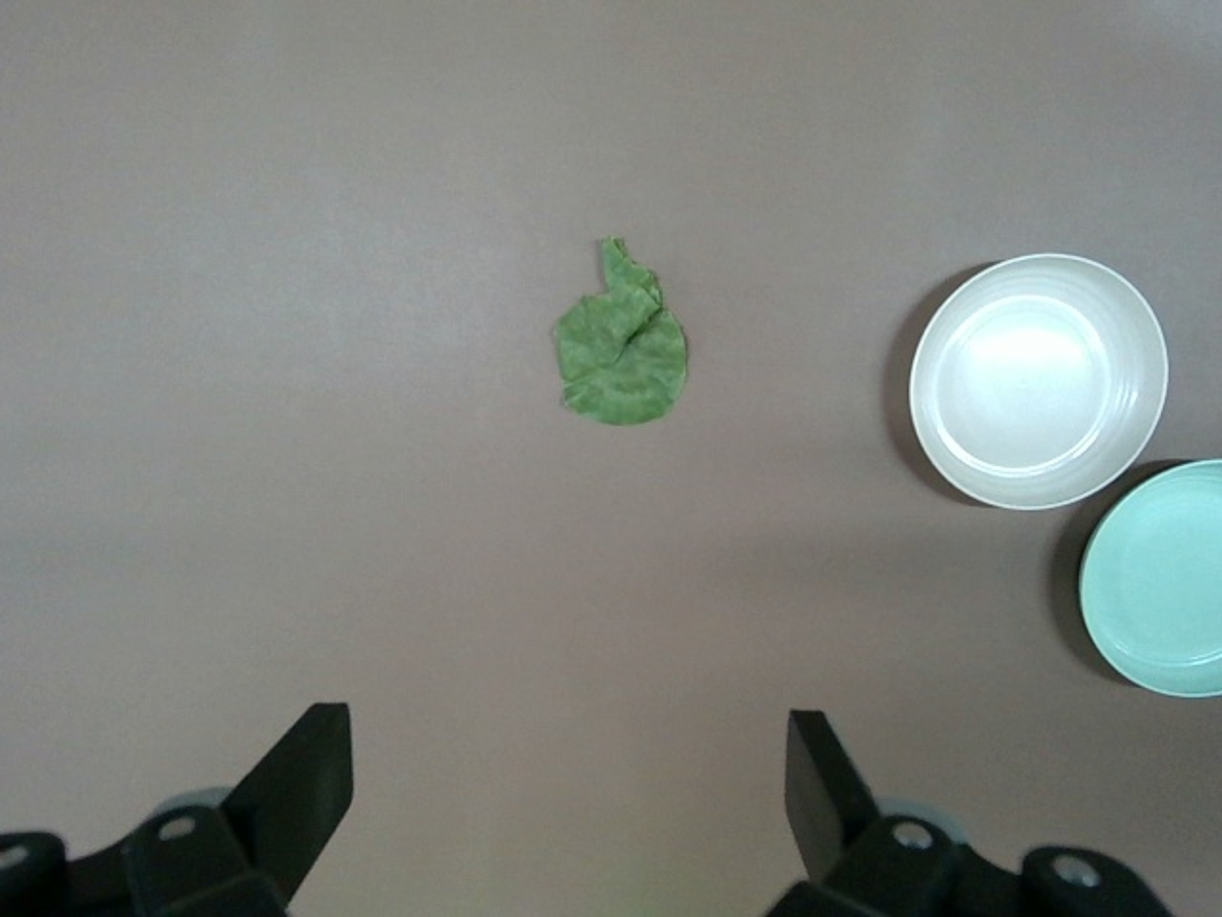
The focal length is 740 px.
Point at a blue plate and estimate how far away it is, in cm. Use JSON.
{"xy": [1152, 564], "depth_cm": 60.4}
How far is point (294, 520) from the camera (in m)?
0.62
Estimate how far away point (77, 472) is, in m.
0.62
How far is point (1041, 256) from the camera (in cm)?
55.1
